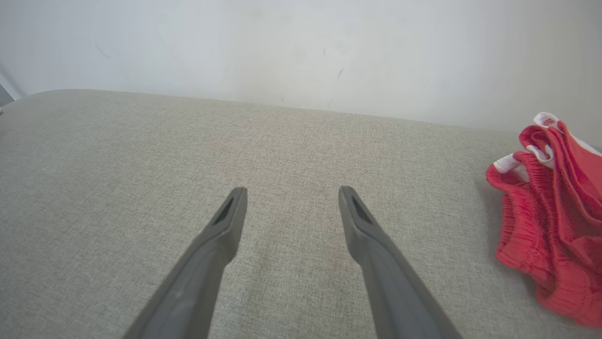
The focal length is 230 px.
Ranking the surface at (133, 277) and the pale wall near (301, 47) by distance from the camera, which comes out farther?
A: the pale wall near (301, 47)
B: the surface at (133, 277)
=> A
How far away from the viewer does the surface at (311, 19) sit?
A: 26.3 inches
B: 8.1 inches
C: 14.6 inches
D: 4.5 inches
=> C
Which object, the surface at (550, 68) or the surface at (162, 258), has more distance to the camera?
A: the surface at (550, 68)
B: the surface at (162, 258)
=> A
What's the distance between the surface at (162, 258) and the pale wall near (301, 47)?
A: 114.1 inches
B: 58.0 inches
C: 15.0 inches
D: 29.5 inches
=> C
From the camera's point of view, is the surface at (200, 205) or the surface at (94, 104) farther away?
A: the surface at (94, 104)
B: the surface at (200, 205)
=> A
